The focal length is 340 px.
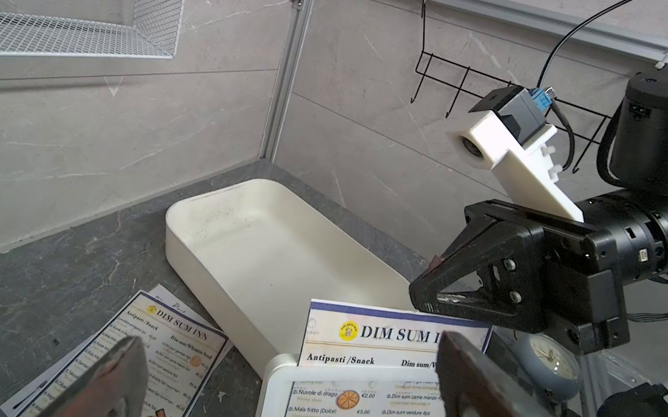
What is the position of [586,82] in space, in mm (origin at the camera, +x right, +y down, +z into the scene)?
(427, -207, 616)

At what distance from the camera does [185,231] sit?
1.799 feet

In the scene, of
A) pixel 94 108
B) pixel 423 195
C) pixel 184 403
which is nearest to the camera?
pixel 184 403

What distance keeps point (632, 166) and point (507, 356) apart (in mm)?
415

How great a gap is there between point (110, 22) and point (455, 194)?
716 millimetres

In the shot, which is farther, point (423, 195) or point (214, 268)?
point (423, 195)

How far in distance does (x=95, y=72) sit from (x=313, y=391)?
500mm

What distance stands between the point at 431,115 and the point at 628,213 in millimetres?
546

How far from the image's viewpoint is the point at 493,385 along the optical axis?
82 mm

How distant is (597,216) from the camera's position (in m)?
0.234

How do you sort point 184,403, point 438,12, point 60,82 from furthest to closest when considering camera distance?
1. point 438,12
2. point 60,82
3. point 184,403

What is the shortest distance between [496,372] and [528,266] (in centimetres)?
16.8

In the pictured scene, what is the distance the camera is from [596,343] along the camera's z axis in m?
0.224

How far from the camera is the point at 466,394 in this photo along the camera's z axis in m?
0.090

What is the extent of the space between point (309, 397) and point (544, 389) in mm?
472

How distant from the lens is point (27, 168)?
0.422m

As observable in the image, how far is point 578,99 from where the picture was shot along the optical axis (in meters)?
0.628

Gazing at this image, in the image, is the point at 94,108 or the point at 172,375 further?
the point at 94,108

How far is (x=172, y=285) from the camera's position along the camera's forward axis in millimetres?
489

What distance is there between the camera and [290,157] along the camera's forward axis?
939 millimetres

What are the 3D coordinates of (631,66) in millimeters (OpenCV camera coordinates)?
(473, -219, 586)

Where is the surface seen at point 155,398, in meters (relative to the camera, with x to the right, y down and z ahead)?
(-0.198, 0.194, 0.371)
